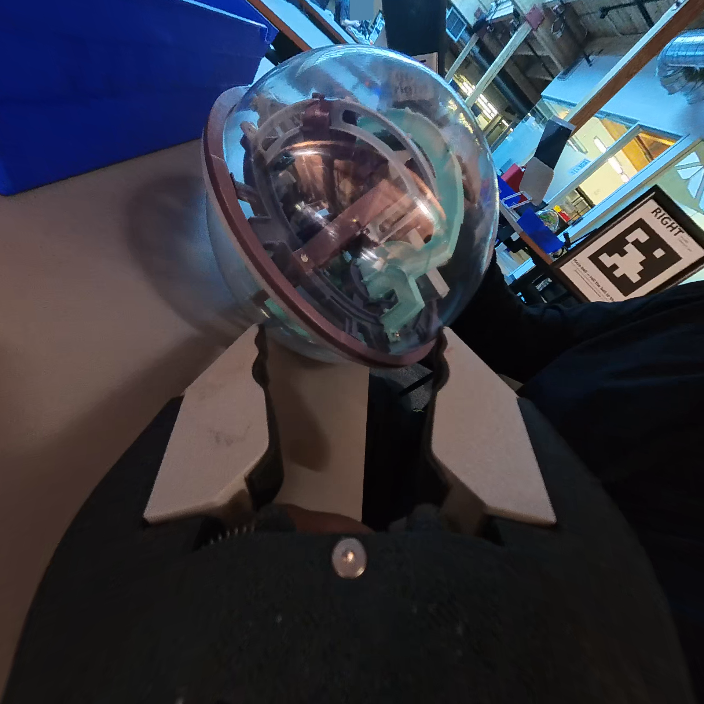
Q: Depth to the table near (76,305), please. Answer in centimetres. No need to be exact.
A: The table near (76,305) sits about 14cm away.
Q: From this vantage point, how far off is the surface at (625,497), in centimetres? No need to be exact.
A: The camera is 25cm from the surface at (625,497).
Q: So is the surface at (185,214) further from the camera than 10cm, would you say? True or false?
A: True.
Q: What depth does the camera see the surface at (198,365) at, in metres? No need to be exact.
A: Approximately 0.16m.
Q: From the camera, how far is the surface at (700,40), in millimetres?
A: The surface at (700,40) sits about 2866mm away.
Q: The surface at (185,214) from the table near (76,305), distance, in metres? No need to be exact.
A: Around 0.11m, point to point.
